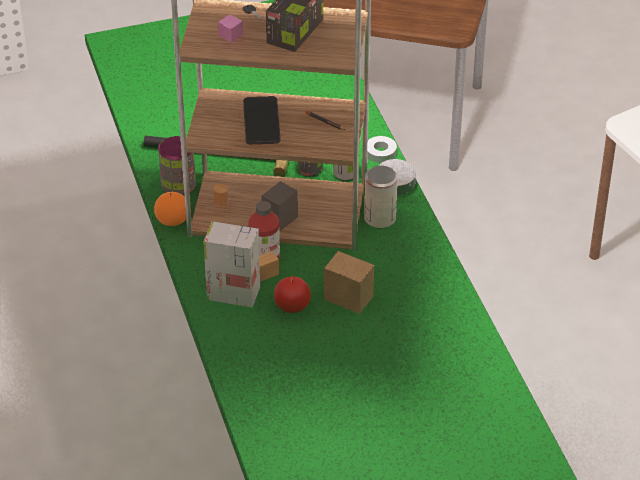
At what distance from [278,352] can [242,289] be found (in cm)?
15.2

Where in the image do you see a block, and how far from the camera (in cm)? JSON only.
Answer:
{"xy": [283, 203], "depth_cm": 368.8}

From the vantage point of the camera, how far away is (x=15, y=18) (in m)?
5.312

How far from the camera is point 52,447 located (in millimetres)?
4380

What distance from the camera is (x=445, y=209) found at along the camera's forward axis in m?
5.003

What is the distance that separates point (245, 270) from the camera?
3.519 m

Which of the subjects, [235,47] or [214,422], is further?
[214,422]

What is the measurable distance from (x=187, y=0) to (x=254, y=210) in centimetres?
208.1

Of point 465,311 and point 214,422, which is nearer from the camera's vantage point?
point 465,311

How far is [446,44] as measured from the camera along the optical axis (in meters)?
4.819

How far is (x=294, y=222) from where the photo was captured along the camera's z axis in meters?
3.748

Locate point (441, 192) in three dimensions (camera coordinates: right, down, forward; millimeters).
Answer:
(339, -133, 5054)

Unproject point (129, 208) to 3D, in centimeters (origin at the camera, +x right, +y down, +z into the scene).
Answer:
(-52.7, -8.7, 500.6)

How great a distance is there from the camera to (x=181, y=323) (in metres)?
4.684

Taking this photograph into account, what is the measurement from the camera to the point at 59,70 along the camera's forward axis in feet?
17.899

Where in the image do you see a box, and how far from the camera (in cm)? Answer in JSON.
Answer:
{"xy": [232, 264], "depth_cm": 351.6}

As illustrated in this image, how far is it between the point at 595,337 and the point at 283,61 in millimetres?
1574

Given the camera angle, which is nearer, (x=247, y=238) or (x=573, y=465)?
(x=247, y=238)

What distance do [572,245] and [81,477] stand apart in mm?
1487
